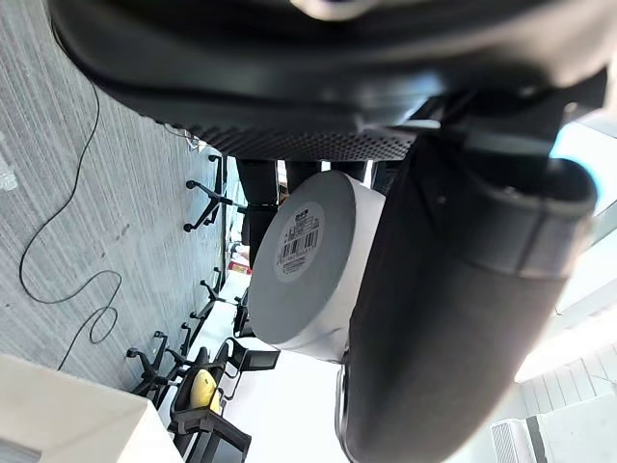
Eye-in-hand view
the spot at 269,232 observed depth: 12.9 cm
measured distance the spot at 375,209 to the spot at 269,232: 5.5 cm
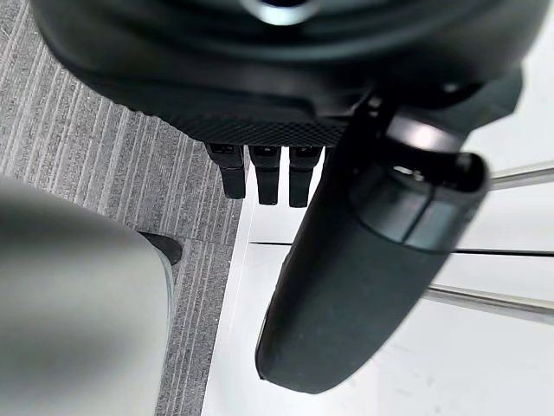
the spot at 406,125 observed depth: 4.5 cm
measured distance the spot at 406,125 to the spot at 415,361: 18.4 cm
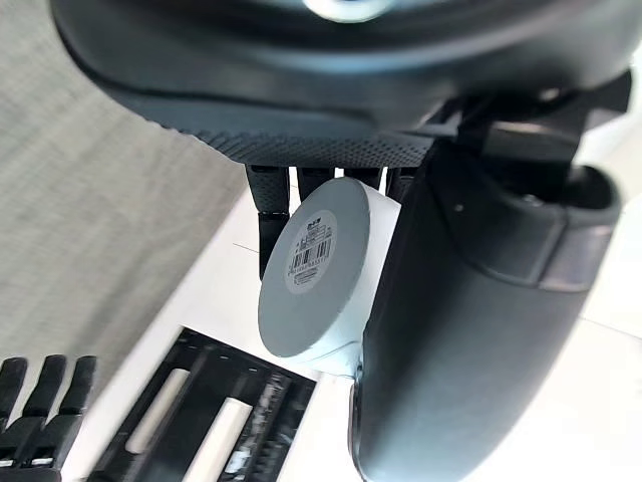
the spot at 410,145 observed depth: 8.3 cm
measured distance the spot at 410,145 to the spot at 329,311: 5.2 cm
